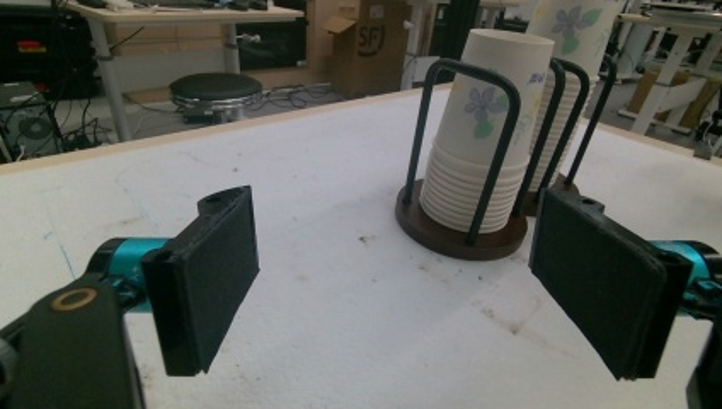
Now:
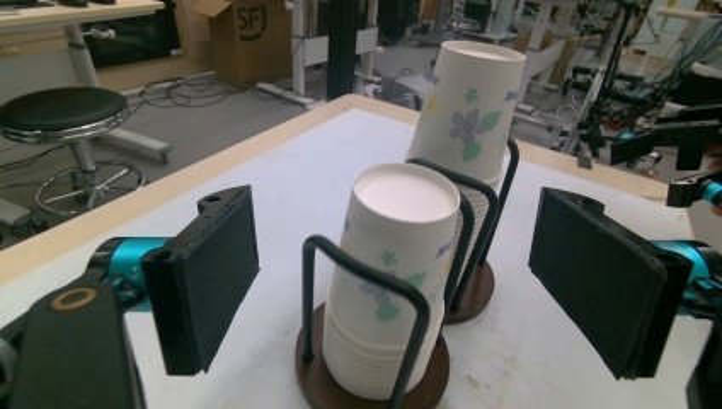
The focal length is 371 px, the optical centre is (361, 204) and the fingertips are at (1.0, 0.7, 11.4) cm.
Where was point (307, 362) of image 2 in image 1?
[406, 203]
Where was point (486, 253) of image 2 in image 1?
[572, 176]
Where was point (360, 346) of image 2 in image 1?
[454, 167]
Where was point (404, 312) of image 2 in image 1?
[497, 128]
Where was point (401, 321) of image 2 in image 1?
[491, 139]
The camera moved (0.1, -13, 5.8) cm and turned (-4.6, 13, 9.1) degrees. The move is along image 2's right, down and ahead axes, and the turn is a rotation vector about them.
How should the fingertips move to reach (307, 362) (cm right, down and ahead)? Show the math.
Same point in image 1: (406, 203)
Lens distortion: small
Corrected for the turn = (406, 203) rotated by (4.6, -13, -9.1) degrees = (319, 173)
Parallax in y = 173 - 362 = -189 px
Pixels from centre = 173 - 204 = -31 px
Depth = (focal length × move down - pixels from centre × move ahead) / parallax = (371 × (-13) - (-31) × 5.8) / (-189) = (-4823 - (-179.8)) / (-189) = -4643.2 / (-189) = 24.6 cm
Right of the camera = (x - centre x) × depth / focal length = (307 - 361) × 24.6 / 371 = -3.6 cm
Down from the camera = (y - centre y) × depth / focal length = (362 - 204) × 24.6 / 371 = 10.5 cm
Offset = (right, down, depth) - fingertips = (-3.6, 10.5, 24.6) - (1.0, 0.7, 11.4) = (-4.6, 9.8, 13.2) cm
Between the fingers? no
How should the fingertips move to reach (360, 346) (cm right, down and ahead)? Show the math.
Same point in image 1: (454, 167)
Lens distortion: small
Corrected for the turn = (454, 167) rotated by (4.6, -13, -9.1) degrees = (360, 131)
Parallax in y = 131 - 346 = -215 px
Pixels from centre = 131 - 204 = -73 px
Depth = (focal length × move down - pixels from centre × move ahead) / parallax = (371 × (-13) - (-73) × 5.8) / (-215) = (-4823 - (-423.4)) / (-215) = -4399.6 / (-215) = 20.5 cm
Right of the camera = (x - centre x) × depth / focal length = (360 - 361) × 20.5 / 371 = -0.1 cm
Down from the camera = (y - centre y) × depth / focal length = (346 - 204) × 20.5 / 371 = 7.8 cm
Offset = (right, down, depth) - fingertips = (-0.1, 7.8, 20.5) - (1.0, 0.7, 11.4) = (-1.1, 7.1, 9.1) cm
Between the fingers? no
